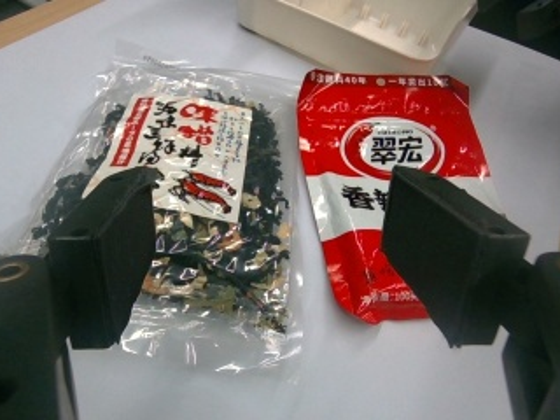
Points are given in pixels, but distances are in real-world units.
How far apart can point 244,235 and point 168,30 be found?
0.281 meters

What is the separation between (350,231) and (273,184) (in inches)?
2.47

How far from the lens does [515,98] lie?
42.9 centimetres

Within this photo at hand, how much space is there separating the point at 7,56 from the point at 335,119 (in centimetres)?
31.1

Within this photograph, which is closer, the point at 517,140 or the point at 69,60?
the point at 69,60

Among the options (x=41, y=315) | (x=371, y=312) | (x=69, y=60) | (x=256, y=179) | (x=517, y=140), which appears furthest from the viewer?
(x=517, y=140)

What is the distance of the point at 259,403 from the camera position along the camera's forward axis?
204 millimetres

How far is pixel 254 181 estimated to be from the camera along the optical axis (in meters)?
0.268

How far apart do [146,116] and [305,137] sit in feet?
0.423

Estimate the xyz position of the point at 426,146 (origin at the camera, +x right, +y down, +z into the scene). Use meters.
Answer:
(0.121, -0.053, 0.329)

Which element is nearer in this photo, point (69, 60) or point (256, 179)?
point (256, 179)

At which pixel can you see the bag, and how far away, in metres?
[182, 202], 0.238 metres

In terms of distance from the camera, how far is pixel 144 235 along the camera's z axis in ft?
0.317

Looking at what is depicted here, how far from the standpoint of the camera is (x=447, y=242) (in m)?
0.087

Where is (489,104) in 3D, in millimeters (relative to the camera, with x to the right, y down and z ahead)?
(217, -111, 415)

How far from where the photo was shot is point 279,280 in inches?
9.15

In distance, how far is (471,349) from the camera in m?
0.247

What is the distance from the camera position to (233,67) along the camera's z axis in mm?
378
